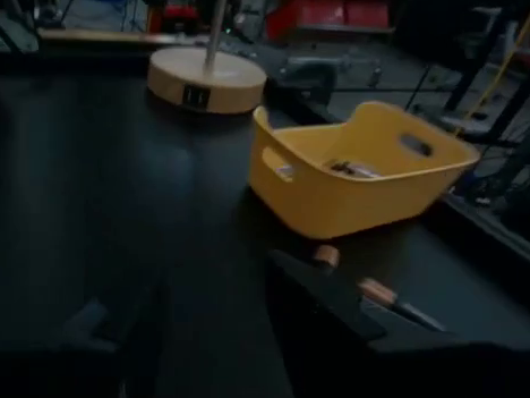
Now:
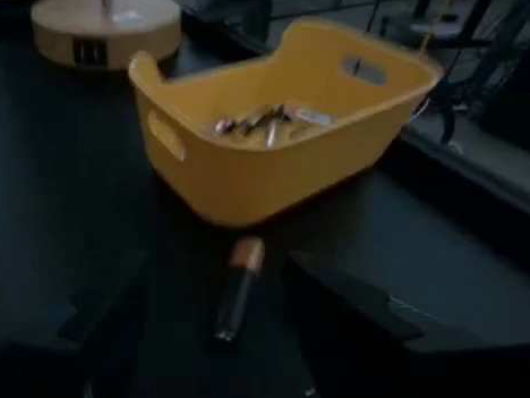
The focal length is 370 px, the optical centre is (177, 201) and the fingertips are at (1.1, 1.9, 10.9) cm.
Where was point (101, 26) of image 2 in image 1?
[206, 79]
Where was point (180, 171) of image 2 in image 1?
[282, 190]
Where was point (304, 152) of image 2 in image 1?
[373, 190]
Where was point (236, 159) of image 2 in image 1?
[330, 184]
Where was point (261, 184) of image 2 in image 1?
[342, 206]
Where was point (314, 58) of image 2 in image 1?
[378, 129]
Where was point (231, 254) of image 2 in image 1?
[315, 254]
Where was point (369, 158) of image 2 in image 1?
[416, 208]
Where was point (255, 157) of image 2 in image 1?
[343, 184]
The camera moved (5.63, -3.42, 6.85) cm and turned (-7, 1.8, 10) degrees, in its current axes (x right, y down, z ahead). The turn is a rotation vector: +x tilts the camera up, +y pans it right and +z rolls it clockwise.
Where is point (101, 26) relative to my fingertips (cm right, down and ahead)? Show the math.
Same point in image 1: (206, 79)
Lens distortion: small
Corrected for the turn = (206, 79) rotated by (7, -1.8, -10) degrees = (169, 25)
Disparity in x = 169 − 101 = 68 px
Pixels from centre = 169 − 177 = -8 px
Depth = (focal length × move right − pixels from centre × move ahead) / disparity = (370 × 5.63 − (-8) × 6.85) / 68 = (2083.1 − (-54.8)) / 68 = 2137.9 / 68 = 31.4 cm
Right of the camera = (x − centre x) × depth / focal length = (101 − 177) × 31.4 / 370 = -6.4 cm
Down from the camera = (y − centre y) × depth / focal length = (26 − 201) × 31.4 / 370 = -14.9 cm
Offset = (right, down, depth) − fingertips = (-6.4, -14.9, 31.4) − (1.1, 1.9, 10.9) = (-7.5, -16.8, 20.5) cm
Between the fingers? no
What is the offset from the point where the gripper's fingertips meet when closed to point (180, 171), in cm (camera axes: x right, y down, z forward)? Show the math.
Same point in image 1: (282, 190)
Lens distortion: small
Corrected for the turn = (282, 190) rotated by (7, -1.8, -10) degrees = (264, 128)
Disparity in x = 264 − 180 = 84 px
Pixels from centre = 264 − 177 = 87 px
Depth = (focal length × move right − pixels from centre × move ahead) / disparity = (370 × 5.63 − 87 × 6.85) / 84 = (2083.1 − 595.95) / 84 = 1487.15 / 84 = 17.7 cm
Right of the camera = (x − centre x) × depth / focal length = (180 − 177) × 17.7 / 370 = 0.1 cm
Down from the camera = (y − centre y) × depth / focal length = (171 − 201) × 17.7 / 370 = -1.4 cm
Offset = (right, down, depth) − fingertips = (0.1, -1.4, 17.7) − (1.1, 1.9, 10.9) = (-1.0, -3.3, 6.8) cm
Between the fingers? no
